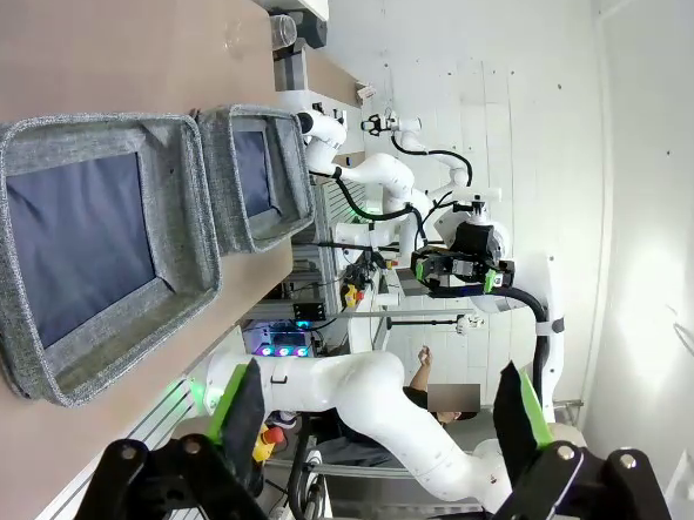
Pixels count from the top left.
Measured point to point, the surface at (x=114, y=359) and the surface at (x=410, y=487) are 3219 mm apart.
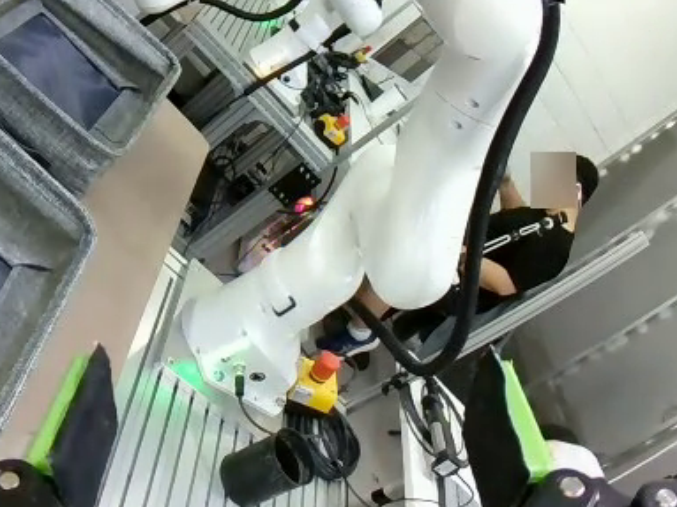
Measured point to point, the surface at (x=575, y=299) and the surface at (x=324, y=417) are 2671 mm apart.
